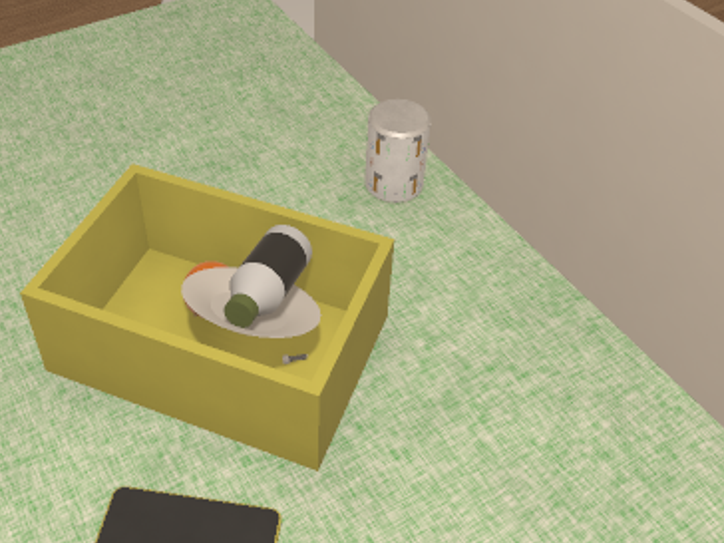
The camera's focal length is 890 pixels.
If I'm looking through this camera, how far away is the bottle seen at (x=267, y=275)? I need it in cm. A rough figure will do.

Approximately 84 cm.

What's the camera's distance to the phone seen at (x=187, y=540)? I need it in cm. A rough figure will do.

Approximately 79 cm.

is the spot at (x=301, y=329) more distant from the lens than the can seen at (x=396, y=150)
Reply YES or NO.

NO.

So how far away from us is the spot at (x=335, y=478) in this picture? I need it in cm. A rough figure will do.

Approximately 84 cm.

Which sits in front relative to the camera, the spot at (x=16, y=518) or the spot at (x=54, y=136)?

The spot at (x=16, y=518).

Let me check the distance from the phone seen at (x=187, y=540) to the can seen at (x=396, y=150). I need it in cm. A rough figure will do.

Approximately 49 cm.

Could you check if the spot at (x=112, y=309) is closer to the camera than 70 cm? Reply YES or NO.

NO.

